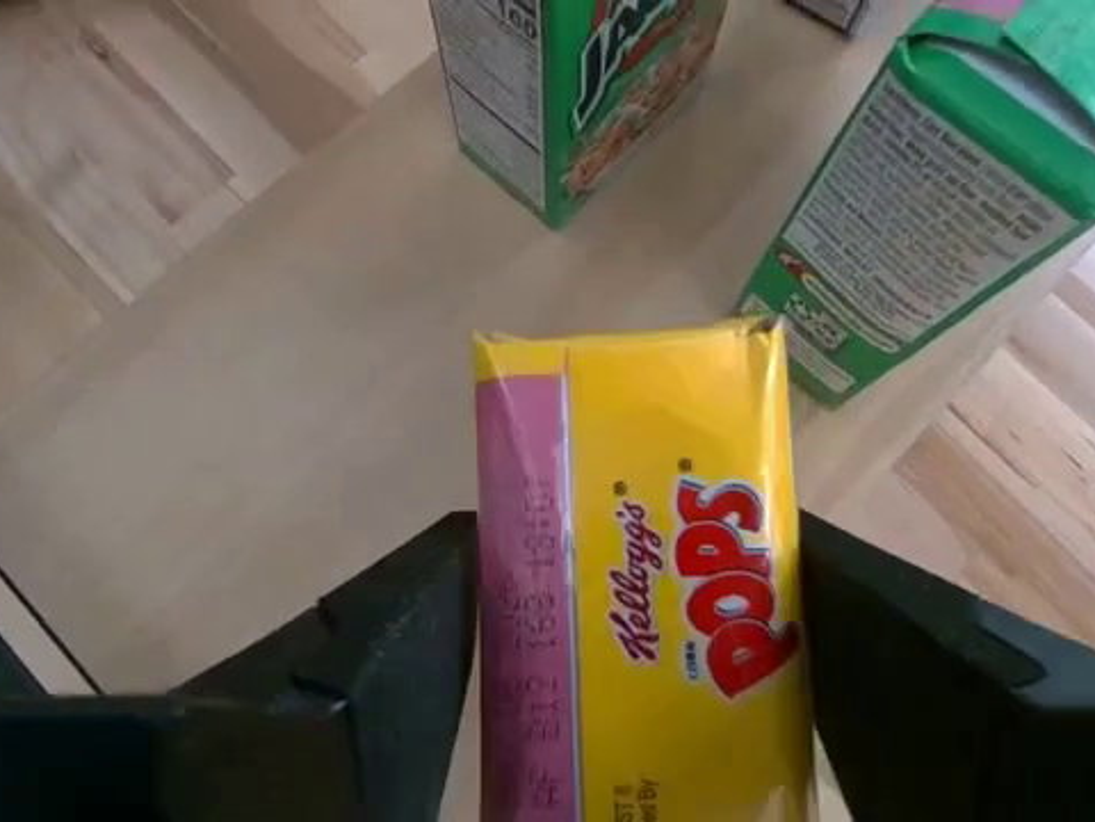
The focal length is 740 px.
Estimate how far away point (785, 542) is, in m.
0.09
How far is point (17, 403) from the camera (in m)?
0.23
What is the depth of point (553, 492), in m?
0.09
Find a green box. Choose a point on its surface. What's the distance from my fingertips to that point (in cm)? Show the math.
Where the fingertips would meet: at (632, 538), depth: about 10.9 cm
Green box: at (1034, 94), depth: about 10.5 cm
Ahead = object depth - fingertip depth = 10.5 - 10.9 = -0.4 cm
Right of the fingertips: about 5.7 cm
Down from the fingertips: about -6.4 cm
Distance = sqrt(ahead^2 + right^2 + down^2) = sqrt((-0.4)^2 + 5.7^2 + (-6.4)^2) = 8.6 cm
